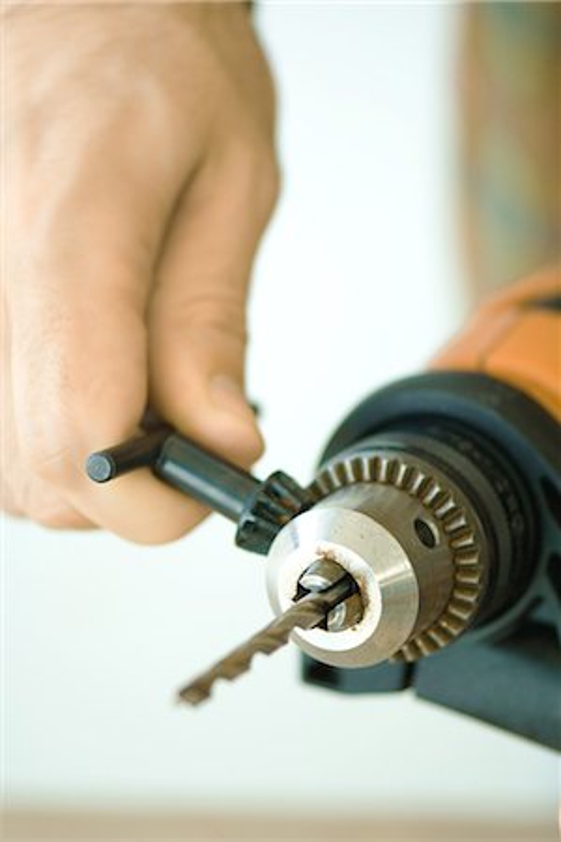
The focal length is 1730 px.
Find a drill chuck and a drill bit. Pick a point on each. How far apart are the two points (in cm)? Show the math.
Drill chuck: pixel (401, 547), depth ≈ 37.3 cm
Drill bit: pixel (270, 638), depth ≈ 35.6 cm
Difference in the image plane ≈ 3.3 cm
Depth difference = 37.3 − 35.6 = 1.7 cm
Total distance = √(difference in the image plane² + depth difference²) = √(3.3² + 1.7²) = 3.7 cm
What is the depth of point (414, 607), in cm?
37.3
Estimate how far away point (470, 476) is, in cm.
41.2
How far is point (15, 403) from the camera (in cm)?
44.0
